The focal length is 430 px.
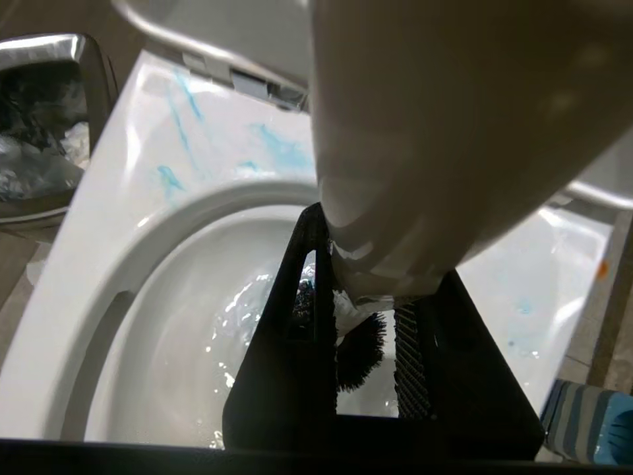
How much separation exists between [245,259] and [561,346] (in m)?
0.29

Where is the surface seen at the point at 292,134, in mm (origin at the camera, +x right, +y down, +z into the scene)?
(-19, -80, 335)

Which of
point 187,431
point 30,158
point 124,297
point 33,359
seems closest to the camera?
point 33,359

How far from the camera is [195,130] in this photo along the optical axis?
1.108ft

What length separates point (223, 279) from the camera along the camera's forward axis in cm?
44.0

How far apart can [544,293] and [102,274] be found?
1.099 feet

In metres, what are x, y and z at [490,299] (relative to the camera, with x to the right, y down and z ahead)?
(0.130, 0.047, 0.316)

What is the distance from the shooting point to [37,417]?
11.87 inches

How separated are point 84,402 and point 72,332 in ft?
0.23

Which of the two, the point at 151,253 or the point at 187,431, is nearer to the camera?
the point at 151,253

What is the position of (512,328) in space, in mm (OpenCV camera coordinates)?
(145, 68, 312)

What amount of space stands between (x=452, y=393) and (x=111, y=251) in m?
0.31

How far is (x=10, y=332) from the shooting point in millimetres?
733

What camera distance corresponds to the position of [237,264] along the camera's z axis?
0.44 m

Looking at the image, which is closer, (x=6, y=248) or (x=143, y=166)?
(x=143, y=166)

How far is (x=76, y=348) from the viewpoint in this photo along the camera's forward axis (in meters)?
0.32

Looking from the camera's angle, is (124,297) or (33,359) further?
(124,297)

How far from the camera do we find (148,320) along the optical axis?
1.290 ft

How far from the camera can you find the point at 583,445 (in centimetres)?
54.5

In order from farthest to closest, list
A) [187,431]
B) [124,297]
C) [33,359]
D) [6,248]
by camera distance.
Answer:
[6,248]
[187,431]
[124,297]
[33,359]

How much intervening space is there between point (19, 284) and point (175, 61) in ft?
2.01

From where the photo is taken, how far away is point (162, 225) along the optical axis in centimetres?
33.9

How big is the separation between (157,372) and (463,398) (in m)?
0.40
